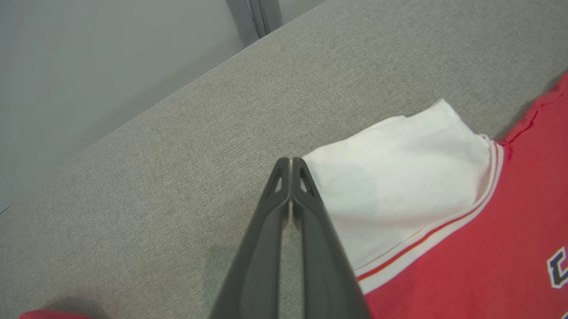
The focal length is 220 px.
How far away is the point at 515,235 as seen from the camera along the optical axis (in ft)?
0.48

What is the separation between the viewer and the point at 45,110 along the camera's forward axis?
40.9 cm

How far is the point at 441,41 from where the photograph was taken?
0.668 feet

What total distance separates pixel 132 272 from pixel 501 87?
13.89 inches

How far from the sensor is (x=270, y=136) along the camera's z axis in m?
0.19

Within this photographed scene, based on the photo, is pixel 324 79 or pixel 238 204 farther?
pixel 324 79

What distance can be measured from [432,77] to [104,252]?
326mm

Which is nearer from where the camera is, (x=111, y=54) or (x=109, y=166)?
(x=109, y=166)

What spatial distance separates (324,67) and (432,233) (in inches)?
6.51

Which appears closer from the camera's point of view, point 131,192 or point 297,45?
point 131,192

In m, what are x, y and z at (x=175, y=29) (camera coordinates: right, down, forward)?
(-0.219, -0.248, 0.432)

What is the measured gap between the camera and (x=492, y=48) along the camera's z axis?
0.20 metres

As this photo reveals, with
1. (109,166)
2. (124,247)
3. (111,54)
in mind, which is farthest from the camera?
(111,54)

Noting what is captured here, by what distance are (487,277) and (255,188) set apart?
0.18 metres

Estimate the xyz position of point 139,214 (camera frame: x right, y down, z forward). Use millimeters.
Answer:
(-125, 55, 185)

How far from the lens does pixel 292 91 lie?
20.5 centimetres

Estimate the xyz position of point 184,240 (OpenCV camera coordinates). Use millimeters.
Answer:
(-80, 72, 173)

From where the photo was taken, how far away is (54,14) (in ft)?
1.00

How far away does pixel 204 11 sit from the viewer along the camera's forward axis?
0.43 meters

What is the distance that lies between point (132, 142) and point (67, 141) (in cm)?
45.7

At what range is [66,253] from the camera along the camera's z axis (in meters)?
0.18

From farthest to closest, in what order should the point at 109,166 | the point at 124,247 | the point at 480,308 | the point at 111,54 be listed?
the point at 111,54 → the point at 109,166 → the point at 124,247 → the point at 480,308

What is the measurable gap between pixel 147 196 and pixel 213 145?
0.242 feet
